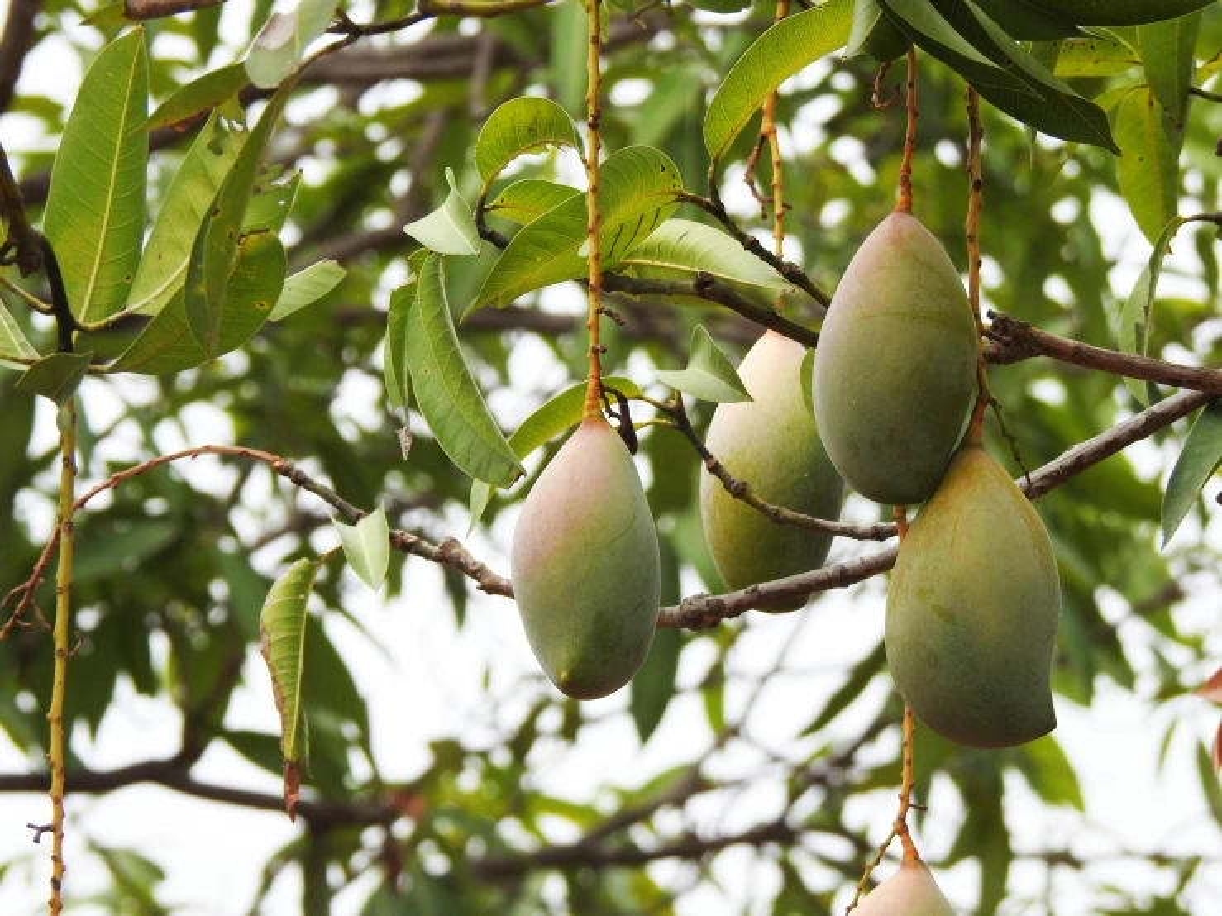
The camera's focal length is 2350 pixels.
Is the fruit stem seen at <62, 652> out past 2000 mm from the camera?
no

Please report the distance between the lens and the green mango seen at <976, 610>. A rough figure will do. Tell me briefly.
Close to 800 mm.

I need the actual distance from the leaf seen at <103, 181> to the fruit stem seen at <62, 652>, not the on-screen one. A rough figure will do. Tell me briefly.
That's roughly 191 mm.

How far from the green mango seen at <976, 610> is the point at <594, 534>? A rough figure will do. Tell me briefly.
Roughly 134 mm.

I'd like the distance from the camera to the leaf seen at <103, 181>. A rough figure will do. Tell me briefly.
951 mm or so.

